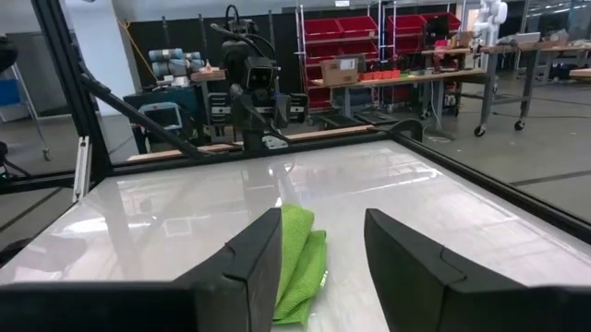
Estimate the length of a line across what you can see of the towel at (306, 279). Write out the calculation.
True size ≈ 3.3 cm
Opposite edges: (293, 274), (321, 285)
Size in the image = sqrt((321 - 293)^2 + (285 - 274)^2) = 30 px
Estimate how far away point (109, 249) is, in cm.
41.4
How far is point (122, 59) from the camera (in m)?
3.48
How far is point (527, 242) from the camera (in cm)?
36.8
